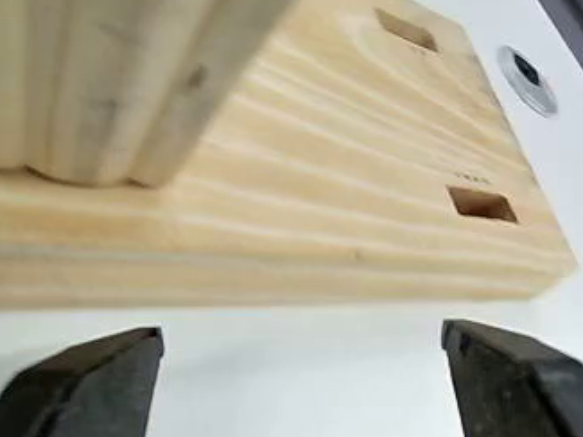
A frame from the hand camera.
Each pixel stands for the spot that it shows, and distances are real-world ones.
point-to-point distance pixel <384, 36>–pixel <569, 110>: 0.19 m
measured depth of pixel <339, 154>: 0.16 m
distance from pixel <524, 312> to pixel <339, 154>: 0.11 m
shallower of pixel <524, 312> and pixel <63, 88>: pixel <63, 88>
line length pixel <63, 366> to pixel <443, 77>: 0.20 m
